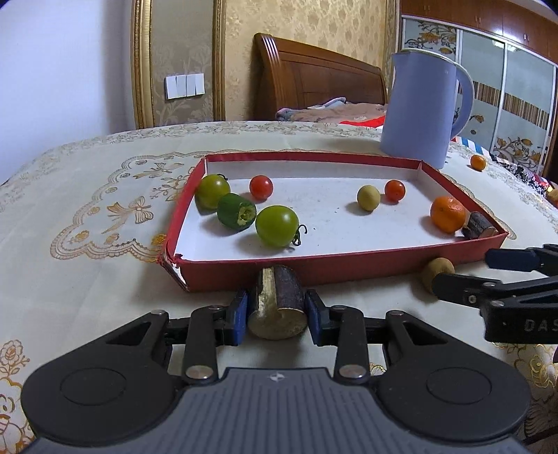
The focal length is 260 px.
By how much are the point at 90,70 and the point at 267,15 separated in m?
0.905

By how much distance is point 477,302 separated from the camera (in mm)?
110

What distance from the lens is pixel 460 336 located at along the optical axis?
0.462 ft

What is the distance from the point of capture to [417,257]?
0.179 metres

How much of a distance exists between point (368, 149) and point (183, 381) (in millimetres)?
517

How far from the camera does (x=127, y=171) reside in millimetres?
353

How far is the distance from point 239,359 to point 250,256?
9.1 centimetres

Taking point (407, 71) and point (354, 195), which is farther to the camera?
point (407, 71)

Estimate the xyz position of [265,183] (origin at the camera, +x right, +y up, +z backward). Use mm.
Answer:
(-12, 51, -274)

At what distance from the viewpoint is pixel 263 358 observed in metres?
0.134

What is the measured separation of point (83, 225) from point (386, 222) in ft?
1.086

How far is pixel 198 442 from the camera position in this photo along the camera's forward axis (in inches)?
1.46

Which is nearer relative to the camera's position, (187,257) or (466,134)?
(187,257)

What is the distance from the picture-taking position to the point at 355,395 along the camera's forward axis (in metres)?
0.051

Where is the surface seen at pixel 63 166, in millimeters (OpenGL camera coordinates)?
(-443, 138, -397)

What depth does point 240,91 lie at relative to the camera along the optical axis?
43.59 inches

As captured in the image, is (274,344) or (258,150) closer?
(274,344)

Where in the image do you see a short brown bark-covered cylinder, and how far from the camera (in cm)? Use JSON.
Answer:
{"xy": [279, 300], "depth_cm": 12.9}
